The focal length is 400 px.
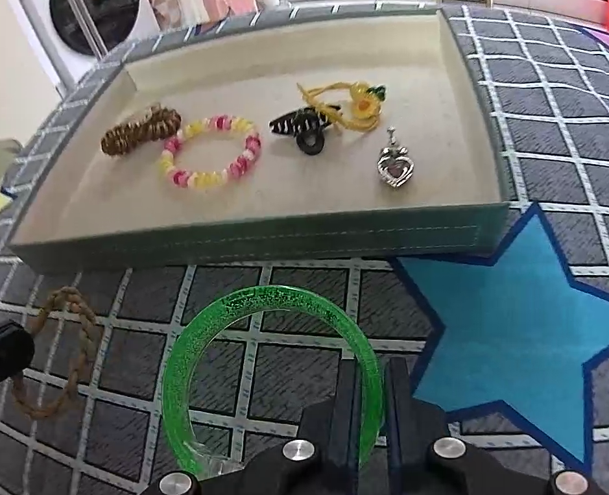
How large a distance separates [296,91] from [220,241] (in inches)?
5.73

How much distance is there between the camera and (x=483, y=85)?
0.247 metres

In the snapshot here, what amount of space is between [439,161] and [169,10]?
1.914 m

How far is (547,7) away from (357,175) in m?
1.916

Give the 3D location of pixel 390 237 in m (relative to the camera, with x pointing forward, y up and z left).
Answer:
(0.168, 0.005, -0.037)

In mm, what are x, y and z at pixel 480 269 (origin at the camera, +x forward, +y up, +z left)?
(168, -10, -79)

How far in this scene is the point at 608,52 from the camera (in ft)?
0.832

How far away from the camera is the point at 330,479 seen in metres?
0.067

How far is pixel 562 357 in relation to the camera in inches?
5.34

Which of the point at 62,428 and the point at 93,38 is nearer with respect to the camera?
the point at 62,428

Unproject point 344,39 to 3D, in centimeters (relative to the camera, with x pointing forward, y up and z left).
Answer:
(28.3, 16.4, -2.6)

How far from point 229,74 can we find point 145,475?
0.952 ft

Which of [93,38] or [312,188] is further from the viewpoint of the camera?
[93,38]

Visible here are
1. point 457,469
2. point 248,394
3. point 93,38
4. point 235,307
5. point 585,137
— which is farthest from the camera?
point 93,38

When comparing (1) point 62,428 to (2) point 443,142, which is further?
(2) point 443,142

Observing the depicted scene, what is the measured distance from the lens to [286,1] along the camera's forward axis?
70.29 inches

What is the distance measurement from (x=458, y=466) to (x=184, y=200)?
207 millimetres

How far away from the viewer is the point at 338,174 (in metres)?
0.215

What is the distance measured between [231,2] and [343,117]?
1.657m

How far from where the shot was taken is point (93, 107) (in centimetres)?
29.2

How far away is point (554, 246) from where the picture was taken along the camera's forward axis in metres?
0.165

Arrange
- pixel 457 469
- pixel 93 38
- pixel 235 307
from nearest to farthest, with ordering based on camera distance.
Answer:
pixel 457 469, pixel 235 307, pixel 93 38

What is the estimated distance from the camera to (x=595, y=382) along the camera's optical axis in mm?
126
